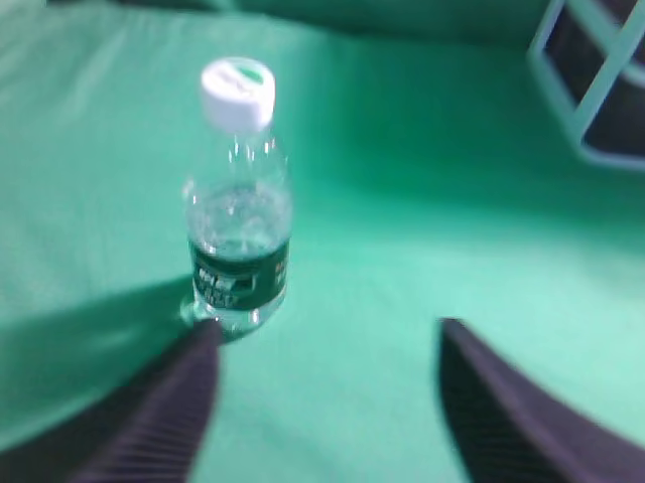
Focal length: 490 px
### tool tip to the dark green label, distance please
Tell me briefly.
approx 16.6 cm

